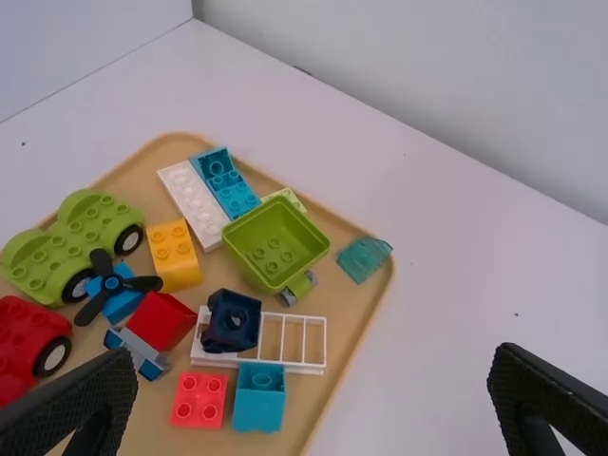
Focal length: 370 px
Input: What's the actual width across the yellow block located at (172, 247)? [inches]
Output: 1.3in or so.
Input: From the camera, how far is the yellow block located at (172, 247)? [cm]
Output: It's 29.4cm away.
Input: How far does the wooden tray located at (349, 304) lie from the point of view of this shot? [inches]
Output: About 12.4in from the camera.
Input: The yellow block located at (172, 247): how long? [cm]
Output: I make the yellow block located at (172, 247) about 5.5cm.
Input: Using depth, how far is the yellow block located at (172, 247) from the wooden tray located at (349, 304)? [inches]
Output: roughly 6.0in
